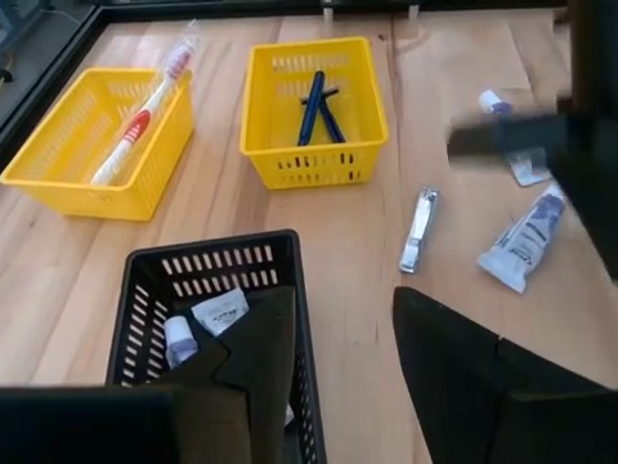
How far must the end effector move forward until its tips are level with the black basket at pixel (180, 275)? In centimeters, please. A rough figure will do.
Looks like 16 cm.
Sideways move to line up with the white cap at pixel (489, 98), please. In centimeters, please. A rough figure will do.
Looks like 16 cm right.
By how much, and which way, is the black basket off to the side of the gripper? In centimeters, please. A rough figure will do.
Should be 10 cm left.
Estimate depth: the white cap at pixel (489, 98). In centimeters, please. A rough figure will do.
Approximately 39 cm.
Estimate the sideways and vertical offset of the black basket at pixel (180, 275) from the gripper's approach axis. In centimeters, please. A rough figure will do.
Move the gripper 10 cm left and 7 cm down.
